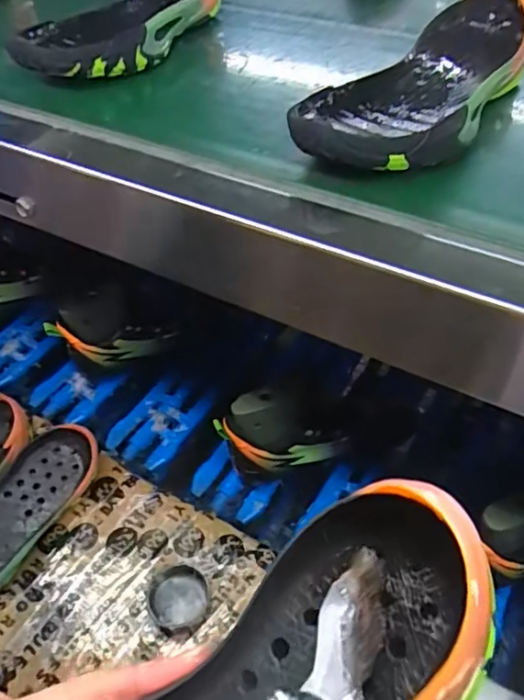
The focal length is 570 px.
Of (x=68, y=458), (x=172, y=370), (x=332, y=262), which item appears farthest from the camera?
(x=172, y=370)

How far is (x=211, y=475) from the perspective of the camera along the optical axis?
70.2 cm

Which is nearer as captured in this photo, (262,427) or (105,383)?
(262,427)

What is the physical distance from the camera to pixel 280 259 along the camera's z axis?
1.632 feet

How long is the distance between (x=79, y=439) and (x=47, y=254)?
1.137ft

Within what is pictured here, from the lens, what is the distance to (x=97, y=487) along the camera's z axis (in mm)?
666

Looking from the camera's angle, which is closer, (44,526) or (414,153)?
(414,153)

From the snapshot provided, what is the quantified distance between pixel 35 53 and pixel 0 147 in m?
0.093

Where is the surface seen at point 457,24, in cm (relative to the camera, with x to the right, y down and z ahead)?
(16.1, -26.8, 47.3)

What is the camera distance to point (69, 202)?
0.461 m

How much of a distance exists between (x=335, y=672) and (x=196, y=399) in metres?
0.616

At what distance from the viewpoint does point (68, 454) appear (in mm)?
658

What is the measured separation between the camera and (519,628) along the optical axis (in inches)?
28.17

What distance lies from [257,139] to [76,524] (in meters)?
0.461

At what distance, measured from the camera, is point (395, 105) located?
41.9cm

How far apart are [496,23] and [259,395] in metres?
0.403

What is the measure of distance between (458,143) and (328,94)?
0.098m

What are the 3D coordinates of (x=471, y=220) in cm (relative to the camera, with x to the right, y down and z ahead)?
(12.8, -7.8, 34.7)

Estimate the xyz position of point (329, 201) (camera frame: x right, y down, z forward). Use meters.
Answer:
(0.044, -0.094, 0.367)

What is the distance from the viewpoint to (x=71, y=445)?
661 millimetres

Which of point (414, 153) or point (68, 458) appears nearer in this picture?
point (414, 153)

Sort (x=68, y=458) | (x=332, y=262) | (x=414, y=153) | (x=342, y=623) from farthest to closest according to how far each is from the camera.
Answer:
(x=68, y=458), (x=332, y=262), (x=414, y=153), (x=342, y=623)

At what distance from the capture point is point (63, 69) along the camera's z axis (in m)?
0.490
